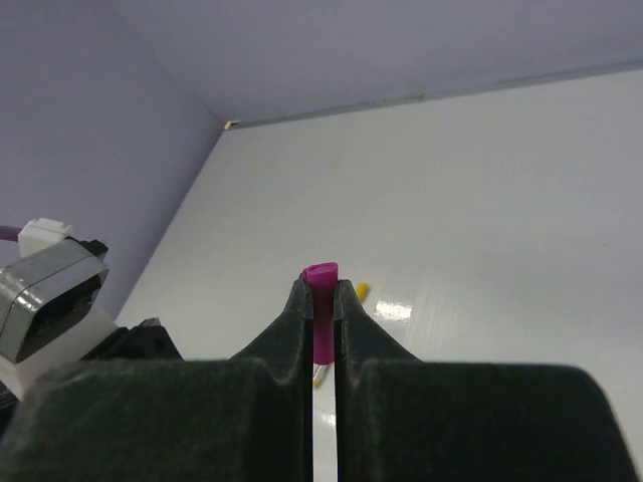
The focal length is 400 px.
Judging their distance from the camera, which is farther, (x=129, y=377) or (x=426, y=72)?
(x=426, y=72)

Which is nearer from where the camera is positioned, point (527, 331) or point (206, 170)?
point (527, 331)

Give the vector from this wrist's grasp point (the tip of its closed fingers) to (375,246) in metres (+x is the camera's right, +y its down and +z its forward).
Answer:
(0.065, -0.016, 0.386)

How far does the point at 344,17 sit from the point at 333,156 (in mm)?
210

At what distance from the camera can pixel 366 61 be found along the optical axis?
2.123 feet

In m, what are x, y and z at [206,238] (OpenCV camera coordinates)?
(-0.229, -0.015, 0.743)

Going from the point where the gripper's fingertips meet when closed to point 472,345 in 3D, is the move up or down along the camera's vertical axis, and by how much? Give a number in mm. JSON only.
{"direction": "down", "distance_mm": 88}

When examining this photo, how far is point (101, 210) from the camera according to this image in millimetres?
757

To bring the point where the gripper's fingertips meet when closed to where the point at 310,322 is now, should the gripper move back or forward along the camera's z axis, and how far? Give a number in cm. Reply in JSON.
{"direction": "back", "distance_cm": 4.7}

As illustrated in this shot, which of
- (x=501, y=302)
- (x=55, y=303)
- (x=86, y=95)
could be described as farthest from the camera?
(x=86, y=95)

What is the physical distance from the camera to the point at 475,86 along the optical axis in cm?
60.5

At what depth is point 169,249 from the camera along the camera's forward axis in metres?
0.791

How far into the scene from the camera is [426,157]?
57.0 centimetres

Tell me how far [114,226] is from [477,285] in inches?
27.22

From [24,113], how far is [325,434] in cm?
69.1

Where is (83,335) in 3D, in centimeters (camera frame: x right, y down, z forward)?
(-12.7, 4.7, 20.3)

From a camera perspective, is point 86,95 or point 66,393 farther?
point 86,95

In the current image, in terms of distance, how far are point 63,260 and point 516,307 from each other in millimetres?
392

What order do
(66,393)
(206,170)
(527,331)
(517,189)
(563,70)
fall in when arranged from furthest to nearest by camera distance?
(206,170) > (563,70) > (517,189) > (527,331) > (66,393)

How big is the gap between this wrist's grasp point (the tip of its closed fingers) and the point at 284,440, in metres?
0.095

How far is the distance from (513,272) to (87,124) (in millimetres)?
758

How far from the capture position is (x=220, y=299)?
2.089 feet

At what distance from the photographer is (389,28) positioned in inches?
22.75

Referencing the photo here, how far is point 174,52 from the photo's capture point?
31.16 inches

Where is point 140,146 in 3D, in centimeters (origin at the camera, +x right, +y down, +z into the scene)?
(-38.8, -20.7, 80.9)

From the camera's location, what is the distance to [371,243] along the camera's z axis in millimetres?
541

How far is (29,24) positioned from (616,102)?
87.3 centimetres
